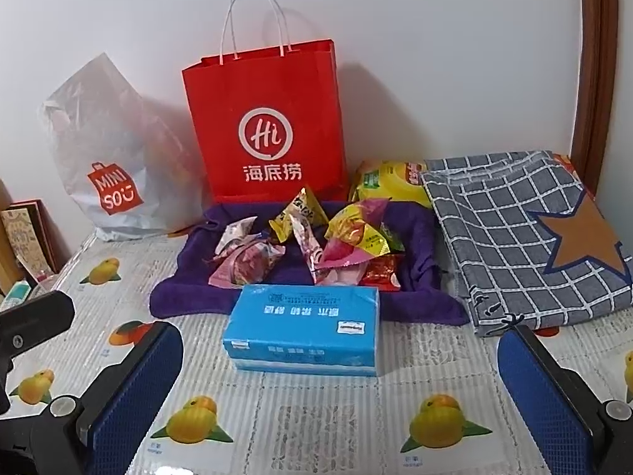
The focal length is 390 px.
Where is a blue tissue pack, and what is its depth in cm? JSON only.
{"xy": [282, 328], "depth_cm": 36.8}
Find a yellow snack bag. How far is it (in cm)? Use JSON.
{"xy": [376, 179], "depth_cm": 63.7}
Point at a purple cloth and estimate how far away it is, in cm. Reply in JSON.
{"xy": [185, 292], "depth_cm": 46.0}
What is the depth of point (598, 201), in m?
0.65
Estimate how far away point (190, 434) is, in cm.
31.9
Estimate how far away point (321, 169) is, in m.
0.59
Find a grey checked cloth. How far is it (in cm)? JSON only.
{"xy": [483, 199], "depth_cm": 58.2}
